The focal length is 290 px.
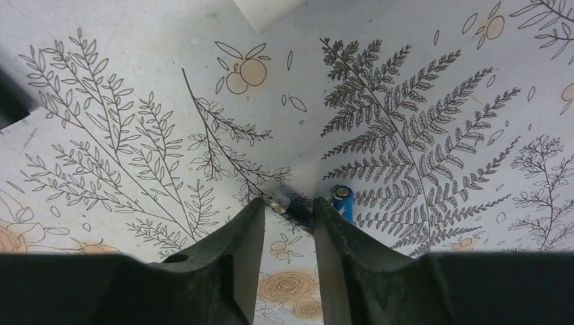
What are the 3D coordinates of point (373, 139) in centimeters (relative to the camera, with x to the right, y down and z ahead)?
(3.8, -1.2, 13.3)

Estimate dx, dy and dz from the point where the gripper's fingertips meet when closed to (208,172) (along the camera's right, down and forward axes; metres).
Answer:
(-0.036, -0.015, -0.014)

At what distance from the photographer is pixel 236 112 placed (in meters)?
0.118

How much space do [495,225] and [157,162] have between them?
0.664 ft

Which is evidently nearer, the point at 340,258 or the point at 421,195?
the point at 340,258

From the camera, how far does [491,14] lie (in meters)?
0.104

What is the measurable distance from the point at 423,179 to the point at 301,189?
64mm

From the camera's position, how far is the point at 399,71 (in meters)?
0.114

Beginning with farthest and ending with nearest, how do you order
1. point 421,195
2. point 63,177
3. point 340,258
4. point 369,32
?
point 421,195, point 63,177, point 369,32, point 340,258

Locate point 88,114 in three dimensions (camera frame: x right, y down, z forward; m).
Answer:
(-0.077, -0.020, 0.111)

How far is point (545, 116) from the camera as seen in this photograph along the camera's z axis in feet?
0.445

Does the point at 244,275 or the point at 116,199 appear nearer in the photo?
the point at 244,275

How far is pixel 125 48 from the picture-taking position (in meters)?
0.098

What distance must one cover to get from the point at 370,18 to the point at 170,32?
6.8 cm

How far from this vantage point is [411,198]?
0.160 metres

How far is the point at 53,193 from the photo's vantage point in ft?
0.435

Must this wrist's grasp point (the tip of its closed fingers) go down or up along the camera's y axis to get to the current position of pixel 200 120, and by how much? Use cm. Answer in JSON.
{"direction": "up", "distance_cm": 3.6}

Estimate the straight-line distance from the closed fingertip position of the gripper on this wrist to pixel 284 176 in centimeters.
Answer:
1.6

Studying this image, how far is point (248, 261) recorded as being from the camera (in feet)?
0.302

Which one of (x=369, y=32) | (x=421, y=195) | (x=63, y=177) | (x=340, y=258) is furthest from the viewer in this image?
(x=421, y=195)

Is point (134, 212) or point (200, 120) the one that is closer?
point (200, 120)

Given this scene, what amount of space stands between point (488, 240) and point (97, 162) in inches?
9.18

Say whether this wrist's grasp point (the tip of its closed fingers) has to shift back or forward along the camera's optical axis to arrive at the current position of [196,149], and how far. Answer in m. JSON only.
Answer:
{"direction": "back", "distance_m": 0.023}

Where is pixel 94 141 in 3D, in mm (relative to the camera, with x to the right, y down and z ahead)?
(-80, -10, 119)

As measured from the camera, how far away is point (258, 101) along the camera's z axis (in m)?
0.116

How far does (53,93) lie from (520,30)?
17.5 centimetres
